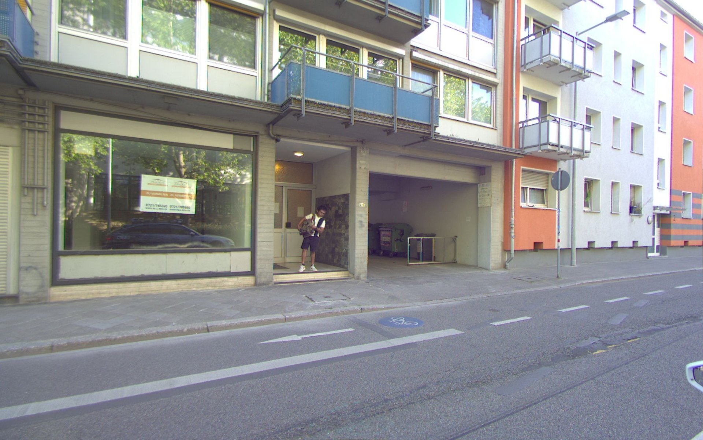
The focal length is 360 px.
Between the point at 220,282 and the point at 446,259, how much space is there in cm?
853

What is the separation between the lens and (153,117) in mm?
7182

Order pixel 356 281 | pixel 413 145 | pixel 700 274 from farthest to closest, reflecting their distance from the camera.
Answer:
pixel 700 274 → pixel 413 145 → pixel 356 281

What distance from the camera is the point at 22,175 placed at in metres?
6.13

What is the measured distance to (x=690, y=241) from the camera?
809 inches

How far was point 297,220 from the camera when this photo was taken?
925 cm

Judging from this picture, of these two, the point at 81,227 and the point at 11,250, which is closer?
the point at 11,250

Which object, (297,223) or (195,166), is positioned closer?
(297,223)

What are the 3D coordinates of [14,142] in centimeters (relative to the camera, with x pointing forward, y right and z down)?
(616, -580, -132)

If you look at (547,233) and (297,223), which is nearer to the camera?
(297,223)

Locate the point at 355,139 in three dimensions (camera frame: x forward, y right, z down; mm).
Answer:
(9393, 29, -2071)

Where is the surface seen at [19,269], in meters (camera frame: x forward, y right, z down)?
(6.12, -5.68, 0.76)

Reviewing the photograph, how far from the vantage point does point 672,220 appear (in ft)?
62.5

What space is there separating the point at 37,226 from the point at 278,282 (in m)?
4.43

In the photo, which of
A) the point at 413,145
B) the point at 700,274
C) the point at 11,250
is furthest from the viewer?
the point at 700,274

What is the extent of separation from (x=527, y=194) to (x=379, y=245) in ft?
20.6

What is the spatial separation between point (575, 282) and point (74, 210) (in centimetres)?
1462

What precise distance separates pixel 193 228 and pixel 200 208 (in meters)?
2.27

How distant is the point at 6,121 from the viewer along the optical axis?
19.9 ft

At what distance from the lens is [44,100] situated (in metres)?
6.28

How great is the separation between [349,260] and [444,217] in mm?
5904

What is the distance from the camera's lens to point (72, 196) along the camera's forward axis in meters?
10.6

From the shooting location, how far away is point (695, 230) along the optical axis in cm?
2069
